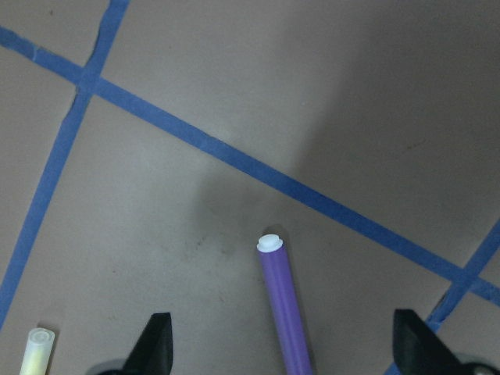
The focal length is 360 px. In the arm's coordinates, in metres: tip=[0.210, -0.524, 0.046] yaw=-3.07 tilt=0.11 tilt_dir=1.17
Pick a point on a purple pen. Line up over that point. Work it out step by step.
Purple pen: pixel (271, 249)
Spot straight below the gripper: (278, 273)
Error right in the image ≈ -0.004 m
Error up in the image ≈ 0.014 m
Image right, in the arm's axes = (cos(yaw), sin(yaw)) = (cos(-3.07), sin(-3.07)) = (-0.997, -0.072)
Image up, in the arm's axes = (-sin(yaw), cos(yaw)) = (0.072, -0.997)
Move = error right × image right + error up × image up = -0.004 × (-0.997, -0.072) + 0.014 × (0.072, -0.997) = (0.005, -0.014) m
Target = tip + move = (0.210, -0.524) + (0.005, -0.014) = (0.215, -0.538) m
Distance to move = √(0.005² + (-0.014)²) = 0.015 m
Lined up to begin with (within 0.02 m)? 0.015 < 0.02, so yes
